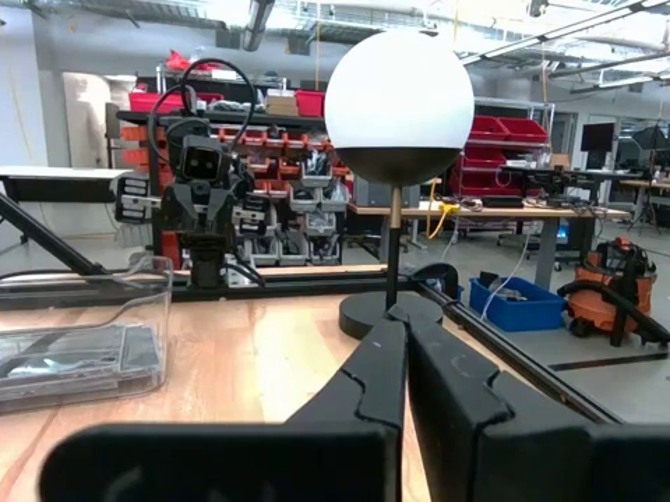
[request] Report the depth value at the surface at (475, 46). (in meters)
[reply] Around 4.89 m.
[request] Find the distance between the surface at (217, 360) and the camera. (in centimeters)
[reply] Looks like 55 cm.
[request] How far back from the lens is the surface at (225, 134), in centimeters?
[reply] It's 222 cm away.
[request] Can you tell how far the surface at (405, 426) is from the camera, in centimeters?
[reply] The camera is 42 cm from the surface at (405, 426).
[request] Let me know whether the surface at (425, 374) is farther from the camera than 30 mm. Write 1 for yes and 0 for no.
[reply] 1
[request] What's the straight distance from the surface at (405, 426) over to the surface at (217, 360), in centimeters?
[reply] Approximately 24 cm.
